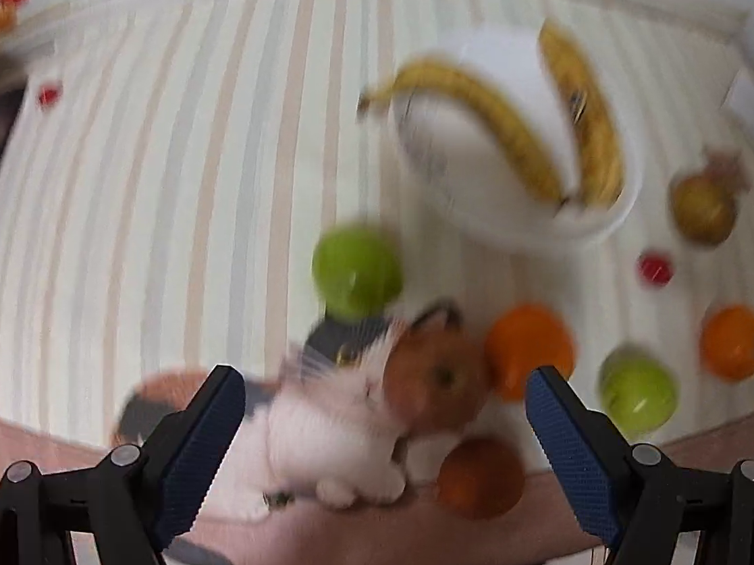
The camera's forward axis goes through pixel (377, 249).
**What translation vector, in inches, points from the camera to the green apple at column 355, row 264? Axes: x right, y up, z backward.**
(-0.6, -0.2, -9.3)

